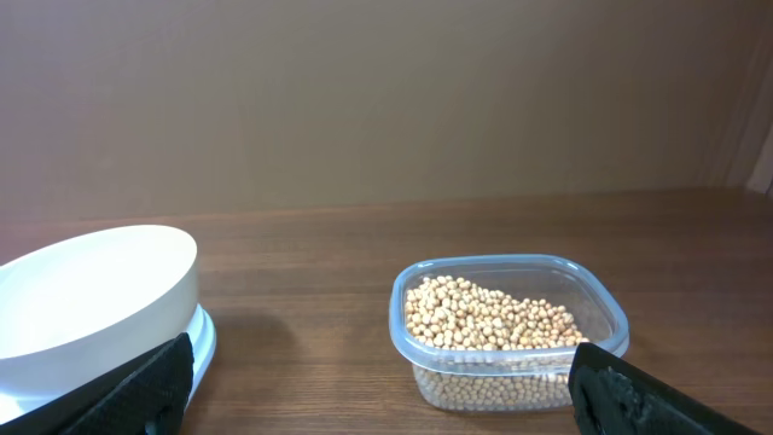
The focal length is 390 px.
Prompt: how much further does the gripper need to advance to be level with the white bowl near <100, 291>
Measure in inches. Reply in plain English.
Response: Around 9.0 inches forward.

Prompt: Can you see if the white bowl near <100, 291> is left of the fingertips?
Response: yes

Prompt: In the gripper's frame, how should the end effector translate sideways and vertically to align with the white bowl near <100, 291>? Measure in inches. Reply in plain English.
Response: Move the gripper 10.5 inches left and 5.7 inches down.

